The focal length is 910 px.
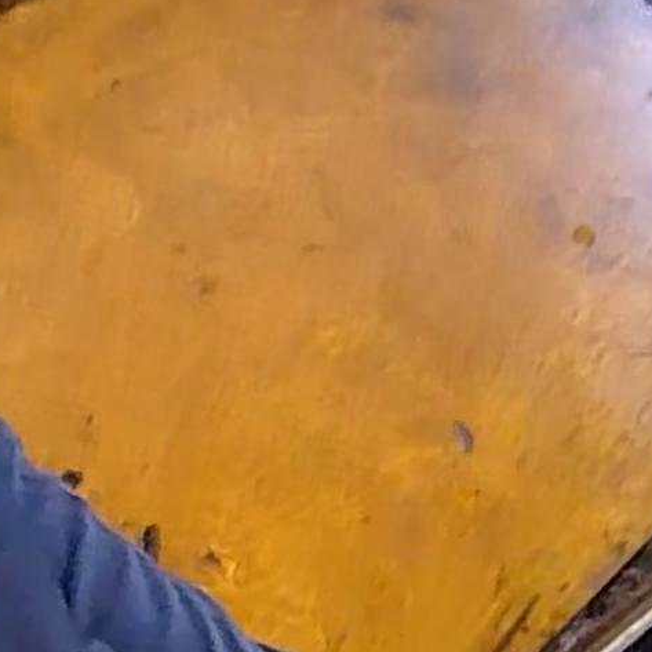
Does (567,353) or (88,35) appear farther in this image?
(88,35)

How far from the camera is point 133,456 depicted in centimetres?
94.7

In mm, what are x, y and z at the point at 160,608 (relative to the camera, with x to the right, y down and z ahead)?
(-78, 133, 417)

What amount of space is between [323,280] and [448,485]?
27.6 cm

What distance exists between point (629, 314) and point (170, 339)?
1.714 ft

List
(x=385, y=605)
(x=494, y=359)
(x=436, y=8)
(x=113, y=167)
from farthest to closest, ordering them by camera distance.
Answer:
(x=436, y=8)
(x=113, y=167)
(x=494, y=359)
(x=385, y=605)

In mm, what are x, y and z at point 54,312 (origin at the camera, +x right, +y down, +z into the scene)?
(-308, -13, 1048)

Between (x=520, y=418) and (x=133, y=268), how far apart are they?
469mm

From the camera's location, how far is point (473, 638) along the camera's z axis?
2.788ft

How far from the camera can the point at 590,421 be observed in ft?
3.192

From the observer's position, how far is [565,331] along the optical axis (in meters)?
1.026

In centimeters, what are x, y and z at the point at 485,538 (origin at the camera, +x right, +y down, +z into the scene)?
(16.2, 21.6, 90.2)

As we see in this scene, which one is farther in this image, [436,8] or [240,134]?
[436,8]

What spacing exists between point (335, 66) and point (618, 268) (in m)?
0.464

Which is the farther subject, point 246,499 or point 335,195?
point 335,195

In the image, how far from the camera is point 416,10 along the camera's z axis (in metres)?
1.262

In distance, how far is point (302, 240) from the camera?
1.097 metres

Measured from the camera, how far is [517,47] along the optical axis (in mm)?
1218

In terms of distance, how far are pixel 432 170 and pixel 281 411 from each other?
0.376 m

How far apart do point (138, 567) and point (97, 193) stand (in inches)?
28.63

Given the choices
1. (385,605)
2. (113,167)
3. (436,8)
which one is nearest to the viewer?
(385,605)

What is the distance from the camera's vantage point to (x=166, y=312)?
1.039 metres

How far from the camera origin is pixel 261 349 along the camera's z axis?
1.008 metres
